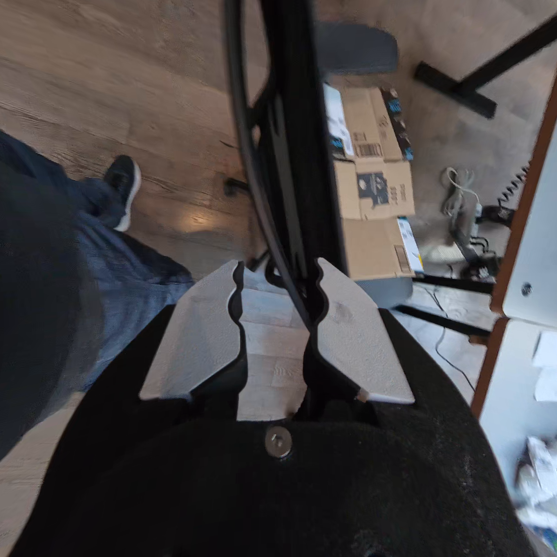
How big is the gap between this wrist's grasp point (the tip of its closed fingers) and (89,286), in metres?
0.195

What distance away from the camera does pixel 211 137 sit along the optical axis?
102.9 cm

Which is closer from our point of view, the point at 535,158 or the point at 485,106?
the point at 535,158

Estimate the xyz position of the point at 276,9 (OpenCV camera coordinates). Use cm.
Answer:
(-0.2, -29.0, 25.2)

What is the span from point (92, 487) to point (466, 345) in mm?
2015

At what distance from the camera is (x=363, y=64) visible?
0.465m

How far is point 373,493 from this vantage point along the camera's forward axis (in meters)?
0.043

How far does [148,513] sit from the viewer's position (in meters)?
0.040

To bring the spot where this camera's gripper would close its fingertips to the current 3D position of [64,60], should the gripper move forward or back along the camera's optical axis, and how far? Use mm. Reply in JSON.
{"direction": "forward", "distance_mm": 727}

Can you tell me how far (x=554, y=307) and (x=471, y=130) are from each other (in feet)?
4.062

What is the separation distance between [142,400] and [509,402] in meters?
0.942

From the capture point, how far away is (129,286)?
0.280 metres

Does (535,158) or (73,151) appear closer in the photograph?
(535,158)

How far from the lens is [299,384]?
1293 millimetres

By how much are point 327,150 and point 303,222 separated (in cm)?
7.9

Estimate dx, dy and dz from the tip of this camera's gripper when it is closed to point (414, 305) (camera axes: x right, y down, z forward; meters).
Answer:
(0.821, 0.173, 1.264)

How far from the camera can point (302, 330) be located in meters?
1.256

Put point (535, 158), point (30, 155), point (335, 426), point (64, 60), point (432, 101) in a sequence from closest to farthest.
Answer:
1. point (335, 426)
2. point (30, 155)
3. point (535, 158)
4. point (64, 60)
5. point (432, 101)

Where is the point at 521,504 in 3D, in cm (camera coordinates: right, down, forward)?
(72.4, 67.3, 69.6)

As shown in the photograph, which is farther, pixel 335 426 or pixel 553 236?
pixel 553 236

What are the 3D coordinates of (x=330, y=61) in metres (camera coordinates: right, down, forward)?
(0.100, -0.415, 0.447)

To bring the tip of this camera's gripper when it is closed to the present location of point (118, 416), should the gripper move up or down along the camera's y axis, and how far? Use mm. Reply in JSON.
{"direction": "down", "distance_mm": 43}

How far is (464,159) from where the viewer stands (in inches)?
53.81

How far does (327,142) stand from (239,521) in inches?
7.97

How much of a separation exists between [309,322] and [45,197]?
25.4 cm

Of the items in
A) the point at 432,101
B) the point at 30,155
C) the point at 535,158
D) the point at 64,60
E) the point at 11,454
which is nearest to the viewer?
the point at 30,155

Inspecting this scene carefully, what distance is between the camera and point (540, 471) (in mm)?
644
